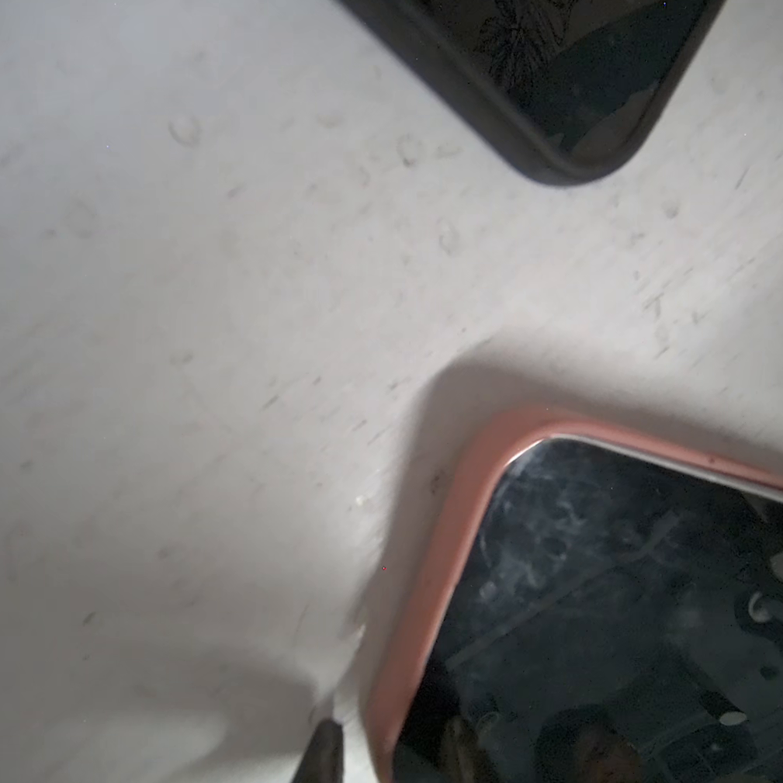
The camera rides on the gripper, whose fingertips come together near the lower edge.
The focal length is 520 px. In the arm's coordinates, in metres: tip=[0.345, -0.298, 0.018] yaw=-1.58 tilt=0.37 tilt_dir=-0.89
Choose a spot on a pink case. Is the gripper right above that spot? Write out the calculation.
Pink case: at (420, 611)
Spot straight below the gripper: (384, 747)
Error right in the picture: about 0.006 m
Error up in the picture: about 0.025 m
Picture right, in the arm's axes = (cos(yaw), sin(yaw)) = (cos(-1.58), sin(-1.58)) = (-0.009, -1.000)
Picture up, in the arm's axes = (-sin(yaw), cos(yaw)) = (1.000, -0.009)
Move = error right * picture right + error up * picture up = 0.006 * (-0.009, -1.000) + 0.025 * (1.000, -0.009) = (0.025, -0.006) m
Goal = tip + move = (0.345, -0.298) + (0.025, -0.006) = (0.370, -0.304) m
Length of the move = sqrt(0.025^2 + (-0.006)^2) = 0.026 m
Lined up (within 0.02 m)? 0.026 >= 0.02, so no
